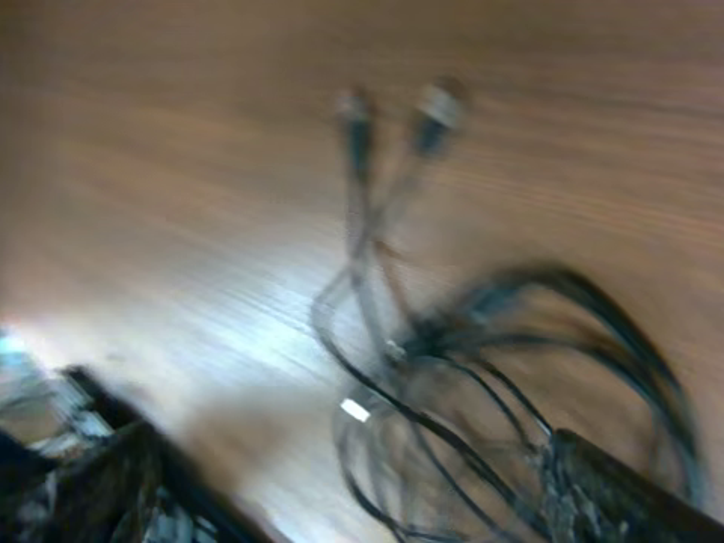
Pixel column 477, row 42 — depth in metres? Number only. 0.227
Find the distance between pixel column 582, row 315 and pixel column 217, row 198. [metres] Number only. 0.268
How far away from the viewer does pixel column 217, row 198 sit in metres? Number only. 0.368
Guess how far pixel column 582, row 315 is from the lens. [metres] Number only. 0.211
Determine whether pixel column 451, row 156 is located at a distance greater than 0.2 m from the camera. yes
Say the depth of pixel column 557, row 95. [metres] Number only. 0.208
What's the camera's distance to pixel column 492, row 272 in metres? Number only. 0.235
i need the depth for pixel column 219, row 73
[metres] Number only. 0.350
